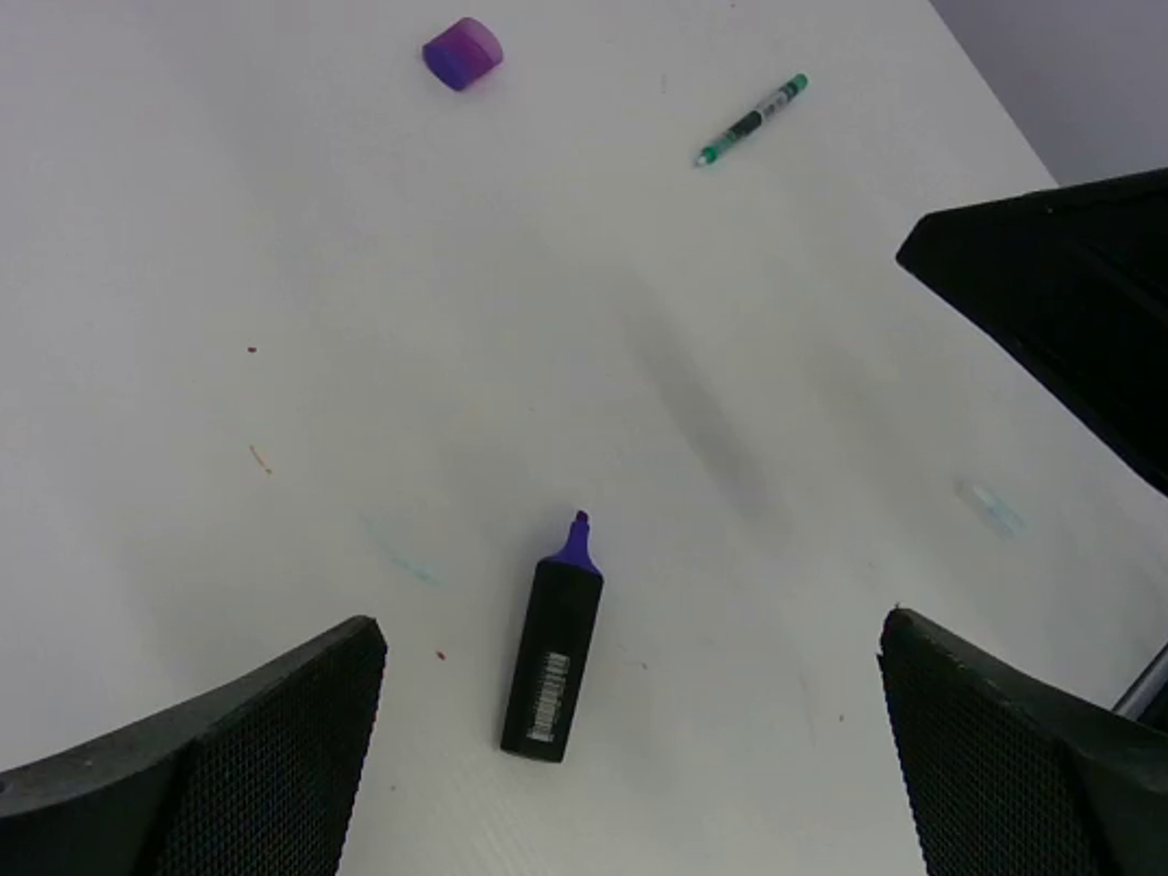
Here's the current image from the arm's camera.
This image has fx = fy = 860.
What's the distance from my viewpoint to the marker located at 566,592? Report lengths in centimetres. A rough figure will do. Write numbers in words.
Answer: Thirty-three centimetres.
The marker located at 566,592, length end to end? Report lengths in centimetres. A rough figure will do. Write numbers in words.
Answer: Ten centimetres.
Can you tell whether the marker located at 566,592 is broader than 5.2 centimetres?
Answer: No.
